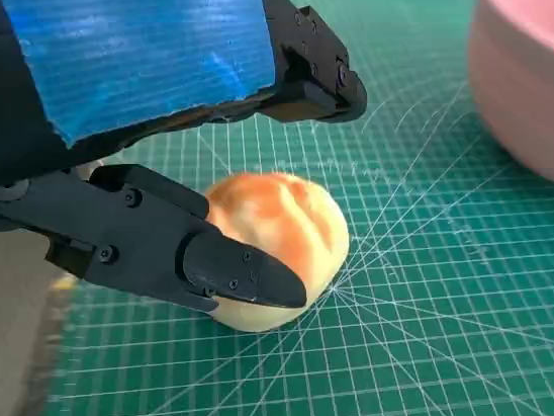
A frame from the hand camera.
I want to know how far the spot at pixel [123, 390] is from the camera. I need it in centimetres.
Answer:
15.7 cm
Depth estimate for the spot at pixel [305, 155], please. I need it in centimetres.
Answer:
24.7 cm
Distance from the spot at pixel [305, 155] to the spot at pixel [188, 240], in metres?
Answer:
0.165 m
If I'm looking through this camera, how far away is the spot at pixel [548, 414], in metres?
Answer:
0.161 m
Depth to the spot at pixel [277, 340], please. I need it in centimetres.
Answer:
17.4 cm
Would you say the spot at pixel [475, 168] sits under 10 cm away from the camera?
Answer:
nope
